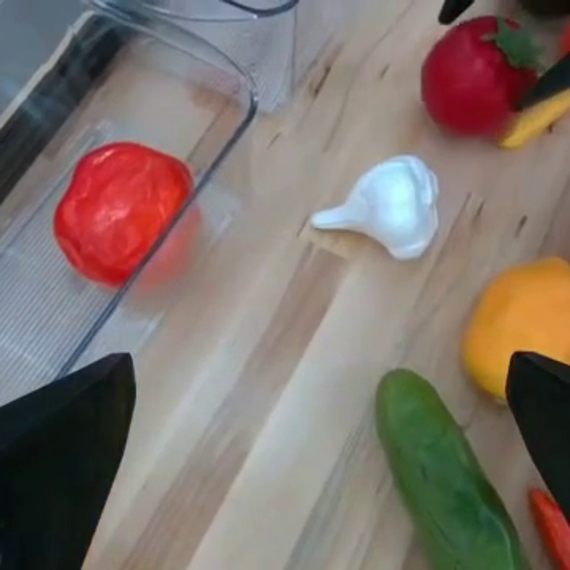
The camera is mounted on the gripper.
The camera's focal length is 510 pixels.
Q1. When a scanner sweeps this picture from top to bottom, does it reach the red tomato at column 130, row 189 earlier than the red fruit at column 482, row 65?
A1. no

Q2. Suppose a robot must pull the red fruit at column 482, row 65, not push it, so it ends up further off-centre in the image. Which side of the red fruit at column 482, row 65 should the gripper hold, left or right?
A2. right

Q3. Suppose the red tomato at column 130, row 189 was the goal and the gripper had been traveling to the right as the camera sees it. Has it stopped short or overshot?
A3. overshot

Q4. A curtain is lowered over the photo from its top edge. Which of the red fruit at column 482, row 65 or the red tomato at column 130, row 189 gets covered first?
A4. the red fruit

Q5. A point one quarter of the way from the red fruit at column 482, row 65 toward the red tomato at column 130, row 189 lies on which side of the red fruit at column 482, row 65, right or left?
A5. left

